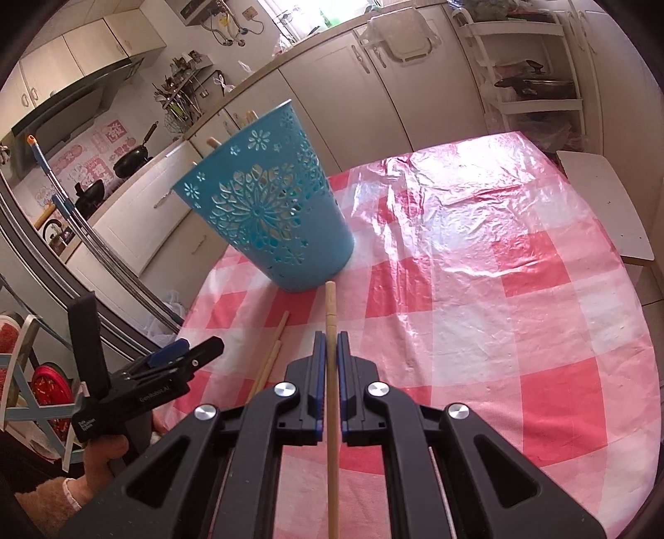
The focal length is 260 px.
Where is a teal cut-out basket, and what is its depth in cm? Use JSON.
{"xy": [261, 190], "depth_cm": 17.4}
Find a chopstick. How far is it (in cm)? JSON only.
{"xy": [333, 429], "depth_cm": 10.3}
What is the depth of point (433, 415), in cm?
7.2
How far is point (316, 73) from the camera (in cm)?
81.7
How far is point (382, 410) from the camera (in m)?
0.07
